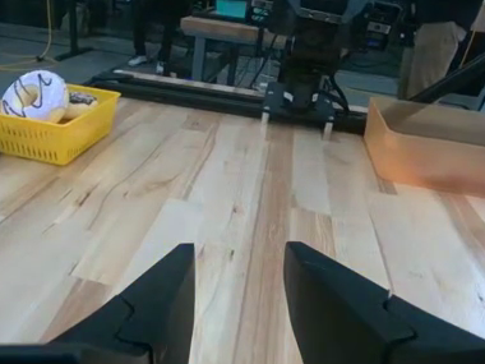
Operator: What's the depth to pixel column 85, row 313? No need to be exact. Reply in plain English.
Robot: About 0.29 m.
Operator: Estimate the camera's range to the orange tray at column 471, row 157. No need to be exact. Reply in plain English.
Robot: Looks like 0.53 m.
Operator: Is pixel column 282, row 329 more in the foreground than the yellow bin at column 39, row 140?
Robot: Yes.
Operator: Quick sanity check: pixel column 187, row 166 more than 0.2 m out from the camera?
Robot: Yes.
Operator: Of pixel column 295, row 220 and pixel column 239, row 31, which has the smaller depth? Reply in plain English.
Robot: It looks like pixel column 295, row 220 is nearer.
Operator: Estimate how far from the lens pixel column 199, row 46 is. No need to be exact. Reply in plain English.
Robot: Around 2.08 m.
Operator: Could you estimate how far pixel column 302, row 55 is from the camera? No need to be exact. Reply in plain English.
Robot: It's 0.67 m away.
